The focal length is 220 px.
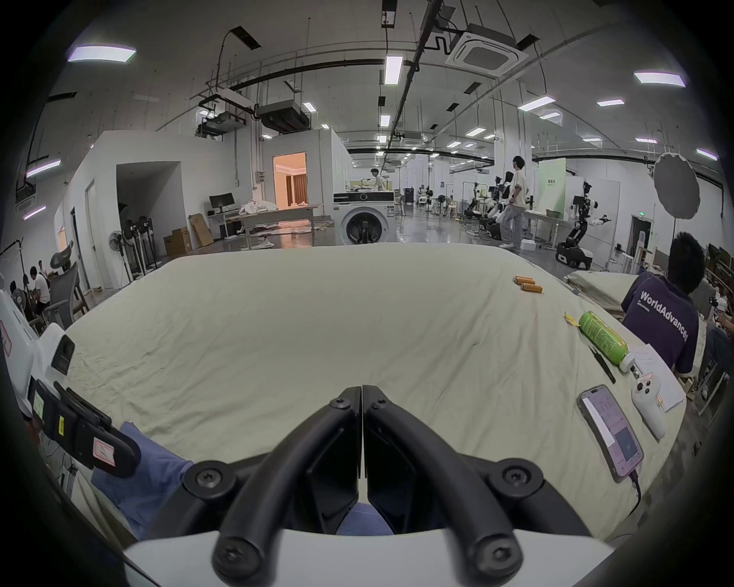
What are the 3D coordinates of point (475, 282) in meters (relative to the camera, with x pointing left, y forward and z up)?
(-0.320, 0.594, 0.033)

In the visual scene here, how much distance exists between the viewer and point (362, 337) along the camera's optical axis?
387 millimetres

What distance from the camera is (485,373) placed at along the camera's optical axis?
0.287 meters

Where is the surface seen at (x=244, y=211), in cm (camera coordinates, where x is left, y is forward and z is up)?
(129.0, 195.0, 87.4)

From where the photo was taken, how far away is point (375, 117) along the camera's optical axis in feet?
21.642

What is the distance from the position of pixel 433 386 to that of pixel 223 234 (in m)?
6.578

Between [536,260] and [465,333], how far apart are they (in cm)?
366.2

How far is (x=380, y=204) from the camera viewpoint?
194.0cm

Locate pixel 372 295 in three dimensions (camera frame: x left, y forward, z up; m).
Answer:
(-0.013, 0.536, -0.004)

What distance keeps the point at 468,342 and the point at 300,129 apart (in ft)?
24.813

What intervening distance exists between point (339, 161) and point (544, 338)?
7.952 m

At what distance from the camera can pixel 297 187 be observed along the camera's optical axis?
6611mm

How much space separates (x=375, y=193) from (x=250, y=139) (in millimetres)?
5955

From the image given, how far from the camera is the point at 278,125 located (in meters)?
4.560

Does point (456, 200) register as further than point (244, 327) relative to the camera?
Yes

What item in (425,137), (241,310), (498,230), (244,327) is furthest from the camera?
(425,137)

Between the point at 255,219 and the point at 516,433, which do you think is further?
the point at 255,219

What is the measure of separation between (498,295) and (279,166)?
311.05 inches

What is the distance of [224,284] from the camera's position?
63.7 centimetres

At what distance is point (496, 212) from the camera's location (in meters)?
4.411

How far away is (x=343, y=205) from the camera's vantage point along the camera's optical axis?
1.945 m

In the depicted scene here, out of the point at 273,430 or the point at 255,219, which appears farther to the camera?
the point at 255,219

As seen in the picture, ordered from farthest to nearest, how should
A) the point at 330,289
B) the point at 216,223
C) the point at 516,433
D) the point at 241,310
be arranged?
the point at 216,223, the point at 330,289, the point at 241,310, the point at 516,433
